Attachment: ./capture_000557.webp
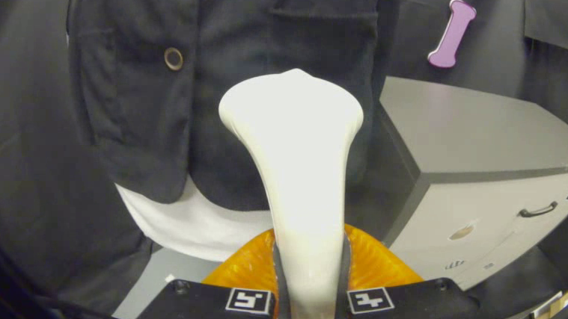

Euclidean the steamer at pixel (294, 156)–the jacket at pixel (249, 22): 154 millimetres
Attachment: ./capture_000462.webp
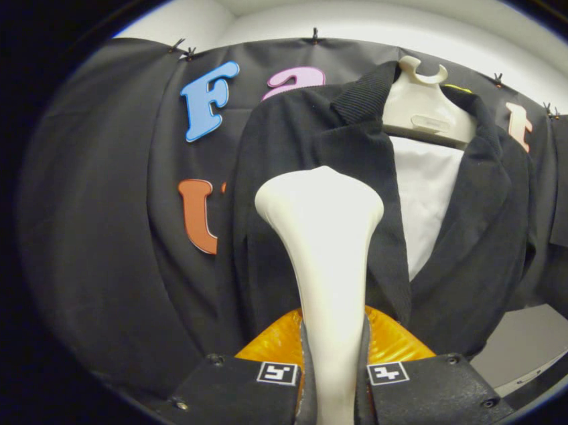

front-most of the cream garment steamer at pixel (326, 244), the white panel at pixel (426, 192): The cream garment steamer
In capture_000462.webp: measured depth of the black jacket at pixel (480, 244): 152 millimetres
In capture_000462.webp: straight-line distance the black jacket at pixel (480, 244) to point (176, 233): 863 millimetres
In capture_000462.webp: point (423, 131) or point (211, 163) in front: Point (423, 131)
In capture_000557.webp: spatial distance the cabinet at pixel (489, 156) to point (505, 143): 65 millimetres
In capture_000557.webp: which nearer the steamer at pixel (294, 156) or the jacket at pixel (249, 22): The steamer
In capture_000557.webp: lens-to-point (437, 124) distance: 245 millimetres
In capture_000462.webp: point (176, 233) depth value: 747 millimetres
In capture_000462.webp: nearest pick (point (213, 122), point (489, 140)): Point (489, 140)
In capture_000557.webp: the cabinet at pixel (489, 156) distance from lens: 187 millimetres
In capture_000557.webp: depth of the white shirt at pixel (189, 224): 319 millimetres
